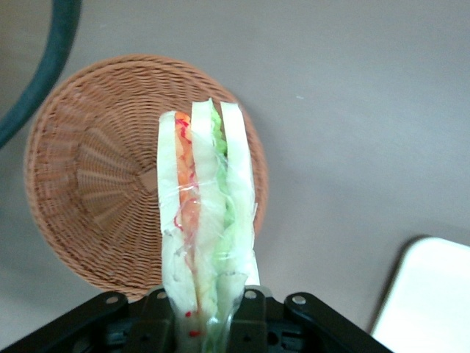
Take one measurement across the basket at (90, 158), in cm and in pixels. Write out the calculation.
Physical size ≈ 28.1 cm
Opposite edges: (70, 267), (158, 56)
Size in the image = √((158 - 70)² + (267 - 56)²) = 229 px
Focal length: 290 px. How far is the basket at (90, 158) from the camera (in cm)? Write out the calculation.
Distance = focal length · physical size / size in the image = 290 · 28.1 / 229 = 35.6 cm
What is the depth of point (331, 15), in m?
0.336
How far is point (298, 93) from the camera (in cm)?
35.3
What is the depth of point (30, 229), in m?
0.415
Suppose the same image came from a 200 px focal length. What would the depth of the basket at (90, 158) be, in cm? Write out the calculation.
Distance = focal length · physical size / size in the image = 200 · 28.1 / 229 = 24.5 cm
